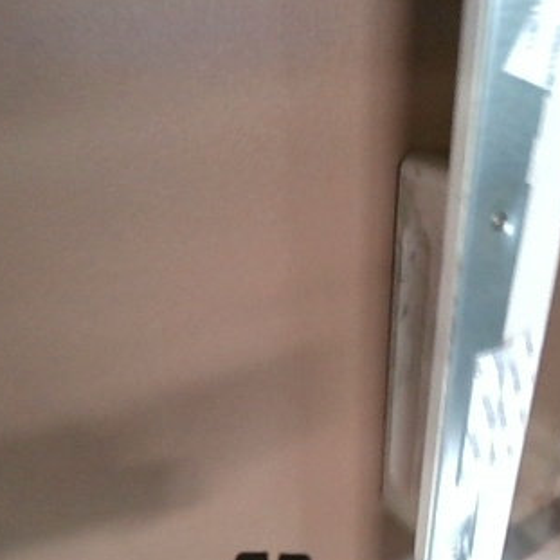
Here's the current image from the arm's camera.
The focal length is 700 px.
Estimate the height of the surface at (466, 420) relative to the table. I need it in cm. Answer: 3.1
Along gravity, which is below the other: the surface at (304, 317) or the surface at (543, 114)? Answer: surface at (304, 317)
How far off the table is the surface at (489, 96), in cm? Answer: 3.0
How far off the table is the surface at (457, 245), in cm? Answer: 2.9
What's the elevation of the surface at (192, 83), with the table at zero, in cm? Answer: 0.0
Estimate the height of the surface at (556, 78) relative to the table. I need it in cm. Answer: 3.1
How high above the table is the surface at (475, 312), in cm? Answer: 3.1
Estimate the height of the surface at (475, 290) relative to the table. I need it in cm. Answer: 3.1
